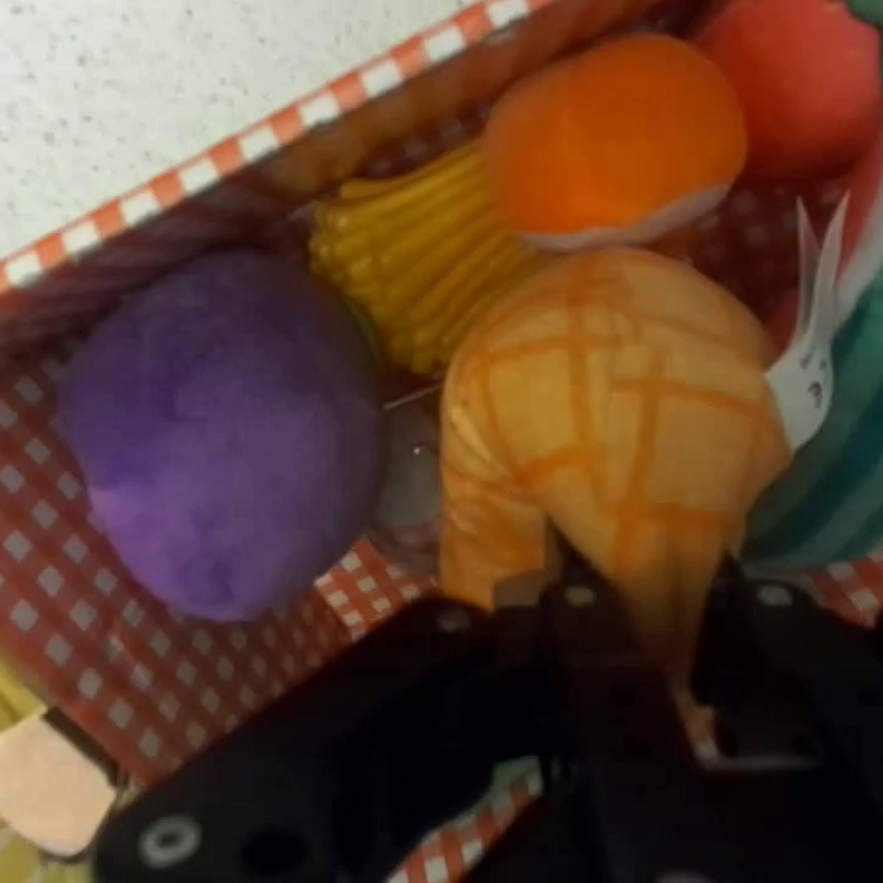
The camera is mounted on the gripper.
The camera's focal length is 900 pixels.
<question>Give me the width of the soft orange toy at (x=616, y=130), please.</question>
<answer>approximately 1.9 in</answer>
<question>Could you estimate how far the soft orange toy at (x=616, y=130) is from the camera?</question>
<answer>approximately 6.3 in</answer>
